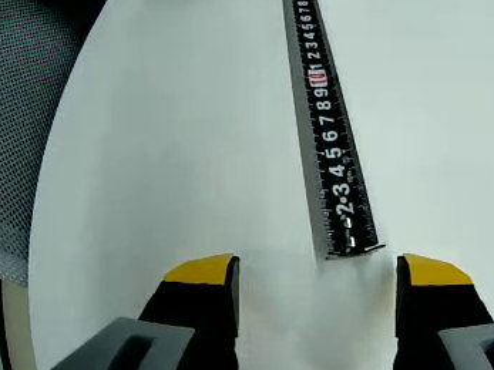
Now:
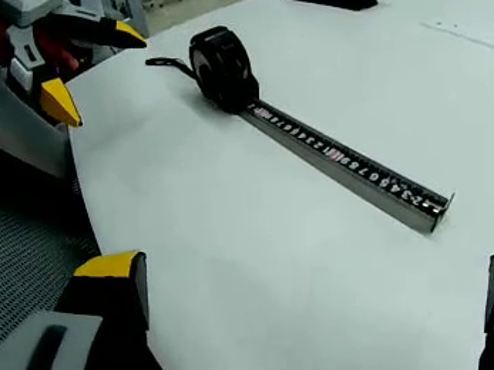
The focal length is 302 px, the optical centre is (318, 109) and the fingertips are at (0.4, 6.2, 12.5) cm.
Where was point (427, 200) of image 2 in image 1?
[354, 220]
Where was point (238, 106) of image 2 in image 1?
out of view
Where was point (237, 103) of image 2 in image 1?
out of view
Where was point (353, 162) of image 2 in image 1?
[326, 101]
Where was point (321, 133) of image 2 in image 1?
[328, 44]
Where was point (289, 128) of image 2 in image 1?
[306, 20]
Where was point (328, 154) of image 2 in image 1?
[311, 73]
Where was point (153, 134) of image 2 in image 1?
out of view
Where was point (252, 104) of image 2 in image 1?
out of view
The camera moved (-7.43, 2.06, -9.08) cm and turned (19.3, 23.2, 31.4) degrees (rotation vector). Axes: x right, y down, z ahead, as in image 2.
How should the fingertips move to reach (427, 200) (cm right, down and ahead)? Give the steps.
Same point in image 1: (354, 220)
Lens distortion: large, but it mostly cancels out here
Without the rotation = (354, 220) rotated by (-19.3, -23.2, -31.4) degrees = (325, 342)
Disparity in y = 342 − 200 = 142 px
Pixels from centre = 342 − 109 = 233 px
Depth = (focal length × move down − pixels from centre × move ahead) / disparity = (302 × 2.06 − 233 × (-9.08)) / 142 = (622.12 − (-2115.64)) / 142 = 2737.76 / 142 = 19.3 cm
Right of the camera ≈ 7.6 cm
Down from the camera ≈ 6.3 cm
Offset = (right, down, depth) − fingertips = (7.6, 6.3, 19.3) − (0.4, 6.2, 12.5) = (7.2, 0.1, 6.8) cm
Would closing now pinch that exact spot? no
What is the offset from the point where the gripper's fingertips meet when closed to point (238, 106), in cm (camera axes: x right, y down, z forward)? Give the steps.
Same point in image 1: out of view, so can't triangulate
Estimated depth ≈ 31.8 cm
Right of the camera ≈ -8.6 cm
Down from the camera ≈ -0.4 cm
Offset = (right, down, depth) − fingertips = (-8.6, -0.4, 31.8) − (0.4, 6.2, 12.5) = (-9.0, -6.6, 19.3) cm
Would closing now pinch that exact spot? no
